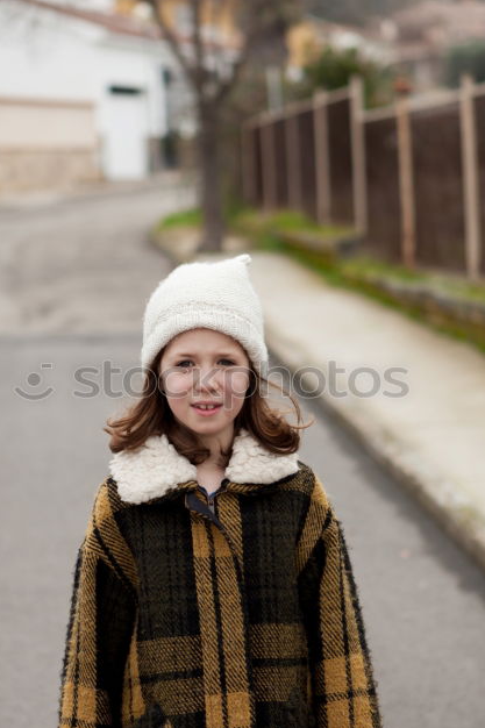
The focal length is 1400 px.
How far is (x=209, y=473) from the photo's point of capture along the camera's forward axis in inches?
99.0

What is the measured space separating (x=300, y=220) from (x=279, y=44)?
15.7 meters

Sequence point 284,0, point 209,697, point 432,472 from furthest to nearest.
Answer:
point 284,0, point 432,472, point 209,697

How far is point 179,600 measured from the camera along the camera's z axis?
2375 mm

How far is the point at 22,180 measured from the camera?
43013mm

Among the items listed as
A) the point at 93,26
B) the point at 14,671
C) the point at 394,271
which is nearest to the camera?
the point at 14,671

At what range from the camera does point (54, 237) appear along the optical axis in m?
24.9

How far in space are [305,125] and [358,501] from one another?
46.8 ft

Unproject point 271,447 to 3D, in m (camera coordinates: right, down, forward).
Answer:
(0.05, 0.15, 2.47)

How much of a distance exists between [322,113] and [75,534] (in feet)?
44.5

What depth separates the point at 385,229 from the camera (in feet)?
53.9

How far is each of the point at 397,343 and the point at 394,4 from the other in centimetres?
6773

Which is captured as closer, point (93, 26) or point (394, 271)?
point (394, 271)

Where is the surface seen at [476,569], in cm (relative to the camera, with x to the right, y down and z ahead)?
(102, 89, 611)

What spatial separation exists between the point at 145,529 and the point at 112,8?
58002 mm

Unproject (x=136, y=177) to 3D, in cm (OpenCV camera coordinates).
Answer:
(-380, -670, 5032)

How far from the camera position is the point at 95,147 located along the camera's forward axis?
155 ft

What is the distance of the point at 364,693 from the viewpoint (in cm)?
244

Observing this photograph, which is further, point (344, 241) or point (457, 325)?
point (344, 241)

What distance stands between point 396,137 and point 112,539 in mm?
13545

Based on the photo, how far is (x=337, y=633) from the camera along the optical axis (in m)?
2.44

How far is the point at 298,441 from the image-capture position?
2.54m

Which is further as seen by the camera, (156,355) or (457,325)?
(457,325)
